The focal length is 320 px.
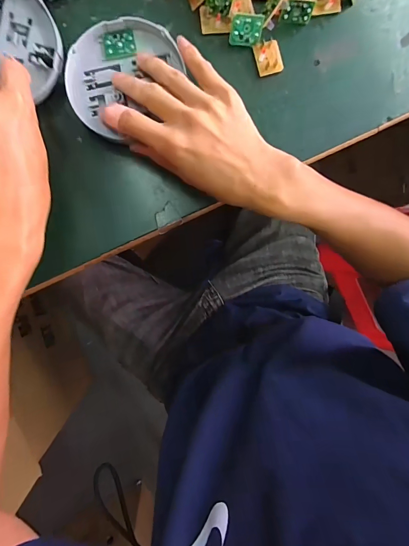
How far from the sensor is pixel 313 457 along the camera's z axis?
0.234 meters

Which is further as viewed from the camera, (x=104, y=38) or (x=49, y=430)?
(x=49, y=430)

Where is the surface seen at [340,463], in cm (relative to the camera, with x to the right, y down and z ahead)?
(9.3, 13.0, 22.1)

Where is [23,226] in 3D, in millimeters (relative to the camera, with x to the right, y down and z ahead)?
(-131, -34, 233)

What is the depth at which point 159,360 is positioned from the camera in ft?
1.731

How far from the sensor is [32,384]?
0.733 meters

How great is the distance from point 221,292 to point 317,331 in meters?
0.173

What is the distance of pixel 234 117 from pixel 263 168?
46mm

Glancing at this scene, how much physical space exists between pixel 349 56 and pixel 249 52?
0.106 meters

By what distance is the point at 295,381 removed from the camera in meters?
0.321

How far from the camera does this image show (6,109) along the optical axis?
218 mm

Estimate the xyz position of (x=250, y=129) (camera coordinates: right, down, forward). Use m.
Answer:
(0.039, -0.119, 0.267)

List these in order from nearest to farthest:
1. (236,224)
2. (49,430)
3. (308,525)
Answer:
(308,525), (236,224), (49,430)

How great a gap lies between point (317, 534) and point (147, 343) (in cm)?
37.1

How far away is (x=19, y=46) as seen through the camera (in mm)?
285

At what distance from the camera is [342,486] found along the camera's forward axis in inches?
8.18

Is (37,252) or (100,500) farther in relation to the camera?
(100,500)

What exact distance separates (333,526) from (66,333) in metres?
0.872

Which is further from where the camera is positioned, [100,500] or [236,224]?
[236,224]

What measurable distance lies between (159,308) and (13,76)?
0.380 m

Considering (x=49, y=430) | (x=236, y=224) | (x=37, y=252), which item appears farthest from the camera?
(x=49, y=430)

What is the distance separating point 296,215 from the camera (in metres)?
0.281

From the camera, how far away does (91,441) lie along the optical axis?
93.3 centimetres
